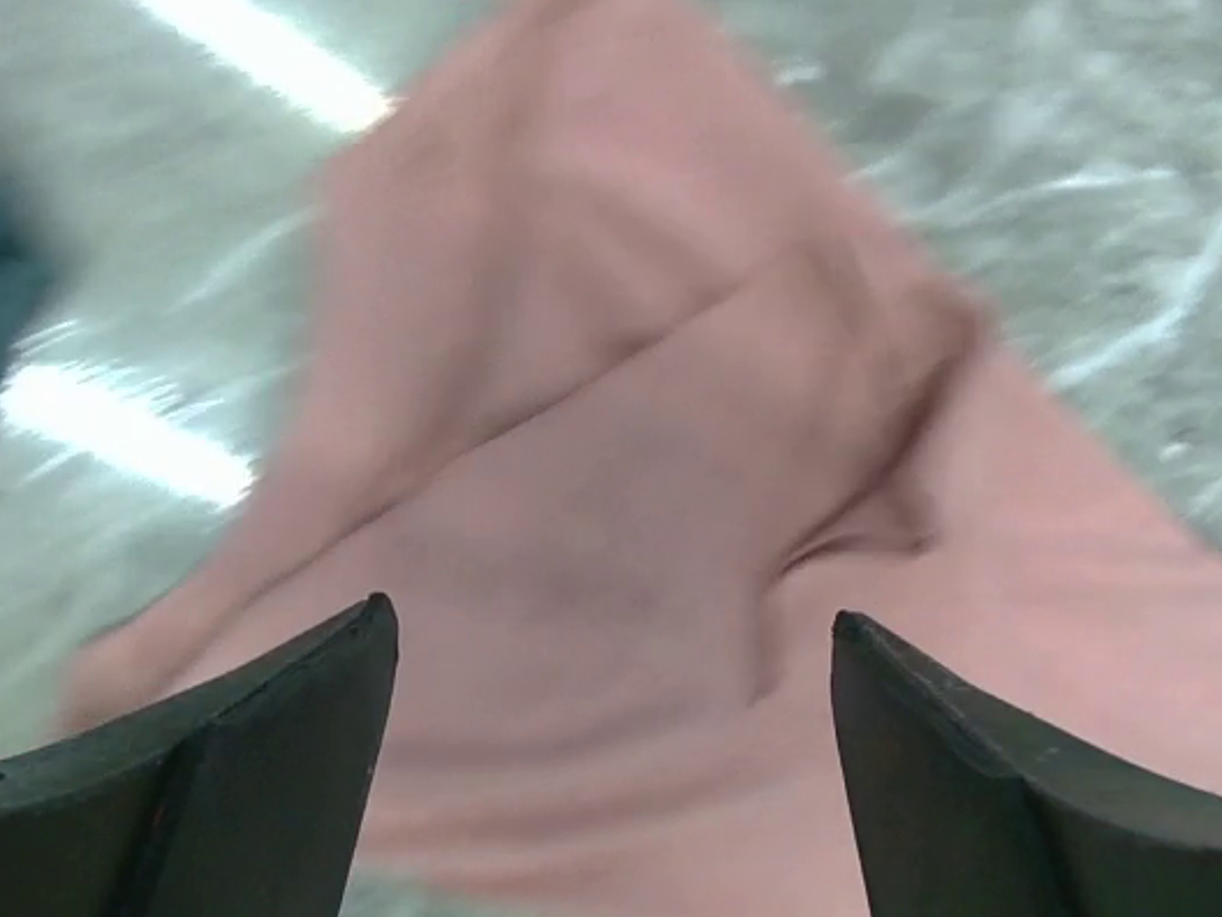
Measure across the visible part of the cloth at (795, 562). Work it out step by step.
Actual span: about 23.2 cm
Opposite edges: (476, 894), (1003, 348)
Span in the image = sqrt((1003 - 476)^2 + (894 - 348)^2) = 759 px
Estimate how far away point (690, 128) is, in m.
0.23
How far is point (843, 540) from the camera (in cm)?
26.5
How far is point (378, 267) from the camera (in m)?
0.22
